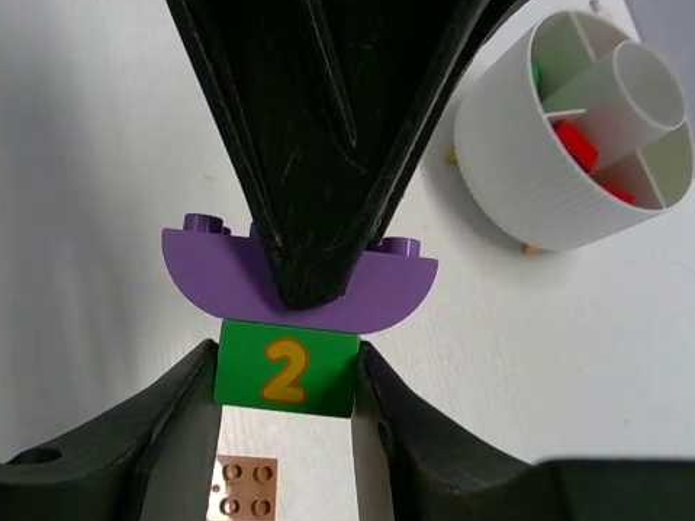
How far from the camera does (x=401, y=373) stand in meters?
0.349

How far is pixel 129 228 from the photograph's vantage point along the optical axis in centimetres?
29.9

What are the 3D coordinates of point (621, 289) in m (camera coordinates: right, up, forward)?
(0.222, -0.024, 0.474)

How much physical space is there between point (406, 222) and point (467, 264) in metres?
0.054

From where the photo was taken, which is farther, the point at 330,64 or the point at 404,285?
the point at 404,285

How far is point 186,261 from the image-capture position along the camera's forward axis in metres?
0.122

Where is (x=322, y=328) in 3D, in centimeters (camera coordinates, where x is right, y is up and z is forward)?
(-0.6, -1.5, 12.8)

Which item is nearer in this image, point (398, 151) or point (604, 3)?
point (398, 151)

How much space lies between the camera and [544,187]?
360 millimetres

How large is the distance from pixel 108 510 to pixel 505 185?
348mm

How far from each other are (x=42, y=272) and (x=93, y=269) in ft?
0.078

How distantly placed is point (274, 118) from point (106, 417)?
0.063m

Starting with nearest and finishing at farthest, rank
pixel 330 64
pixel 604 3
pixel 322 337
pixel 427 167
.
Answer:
pixel 330 64
pixel 322 337
pixel 427 167
pixel 604 3

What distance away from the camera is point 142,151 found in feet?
1.044

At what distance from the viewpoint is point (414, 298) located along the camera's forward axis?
0.426 feet

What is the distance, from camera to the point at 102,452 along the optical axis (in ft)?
0.244

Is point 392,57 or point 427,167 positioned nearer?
point 392,57

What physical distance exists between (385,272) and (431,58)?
4.5 centimetres

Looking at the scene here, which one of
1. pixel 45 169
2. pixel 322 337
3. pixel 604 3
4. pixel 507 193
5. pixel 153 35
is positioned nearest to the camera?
pixel 322 337

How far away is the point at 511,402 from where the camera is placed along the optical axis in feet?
1.249

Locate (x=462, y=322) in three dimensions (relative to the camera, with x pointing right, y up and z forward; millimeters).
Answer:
(76, -42, 384)

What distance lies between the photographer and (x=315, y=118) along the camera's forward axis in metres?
0.112

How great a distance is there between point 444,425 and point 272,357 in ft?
0.160
